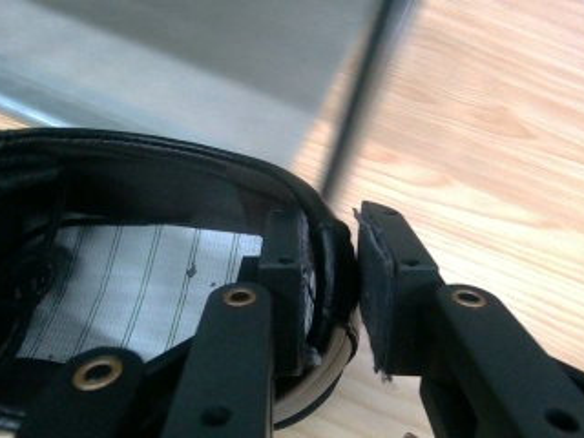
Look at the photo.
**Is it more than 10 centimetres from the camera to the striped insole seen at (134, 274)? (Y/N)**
Y

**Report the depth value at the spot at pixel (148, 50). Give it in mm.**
243

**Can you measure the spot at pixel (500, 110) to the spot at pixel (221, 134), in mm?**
184

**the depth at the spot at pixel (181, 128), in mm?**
220

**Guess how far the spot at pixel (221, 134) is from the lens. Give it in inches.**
8.7

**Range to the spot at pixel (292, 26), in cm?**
27.0

